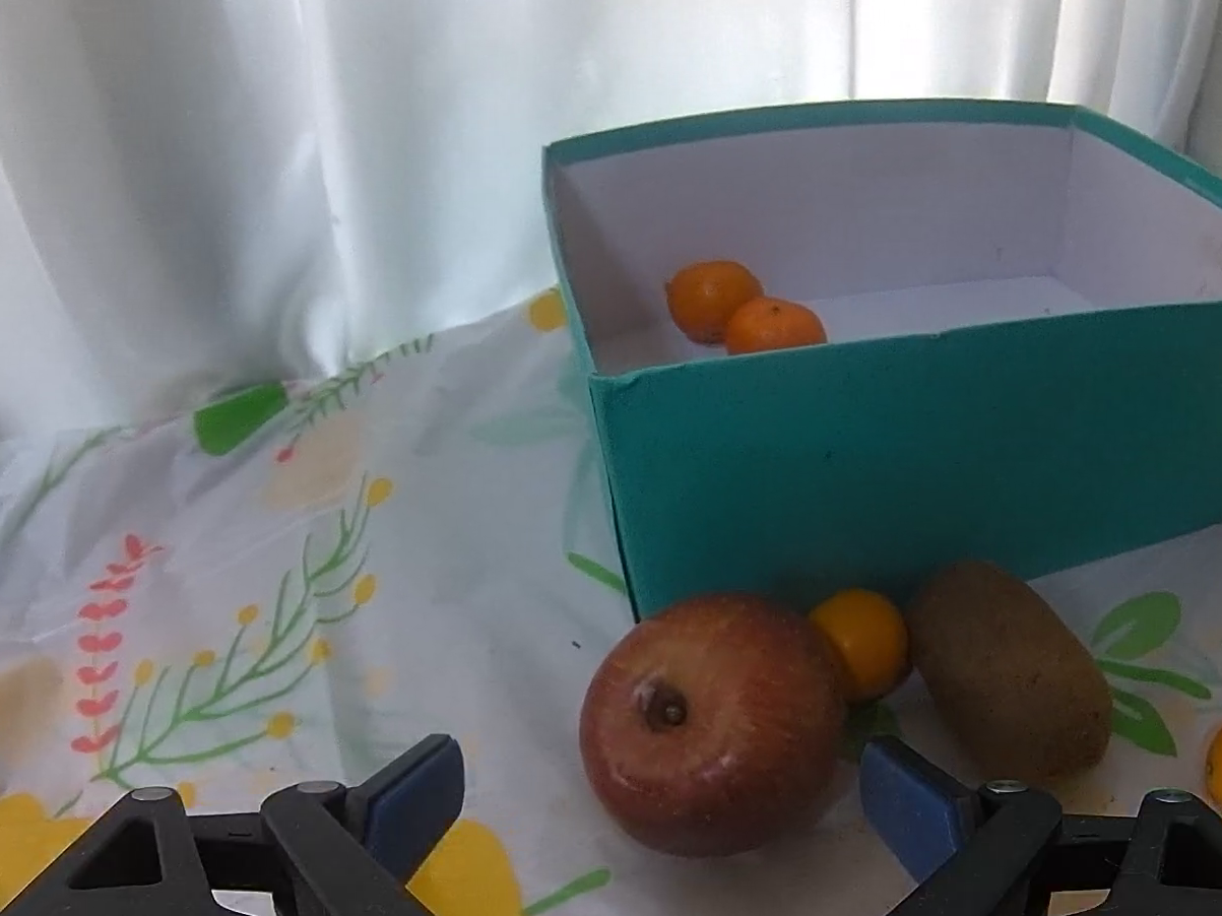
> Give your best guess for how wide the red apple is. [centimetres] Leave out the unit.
6.2
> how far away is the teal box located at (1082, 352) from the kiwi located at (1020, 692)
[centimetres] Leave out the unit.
9.0
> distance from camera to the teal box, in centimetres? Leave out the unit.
16.7
